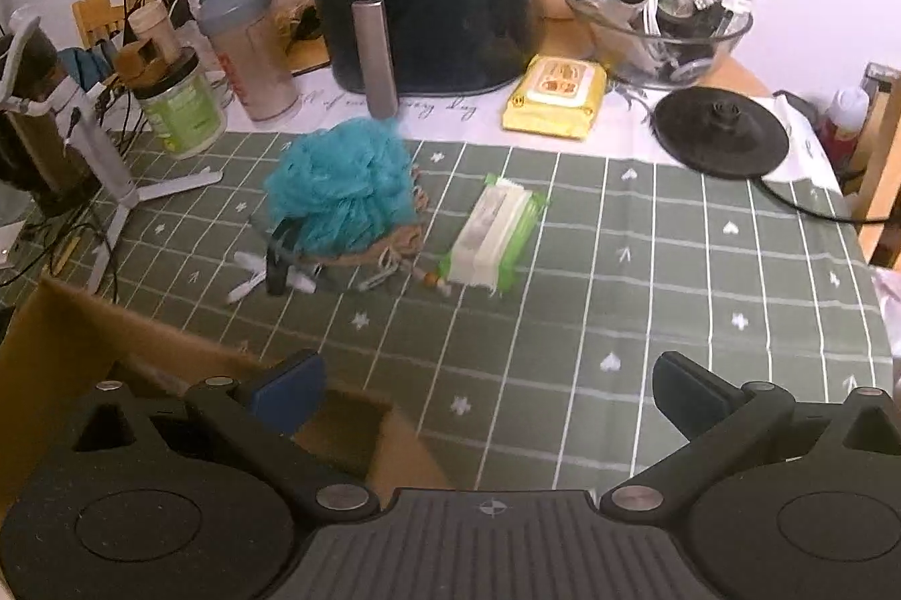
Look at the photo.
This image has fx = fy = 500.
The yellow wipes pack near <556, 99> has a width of 3.6 inches.
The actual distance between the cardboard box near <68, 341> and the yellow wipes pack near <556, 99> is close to 18.8 inches.
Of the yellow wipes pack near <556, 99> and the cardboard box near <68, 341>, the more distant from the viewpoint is the yellow wipes pack.
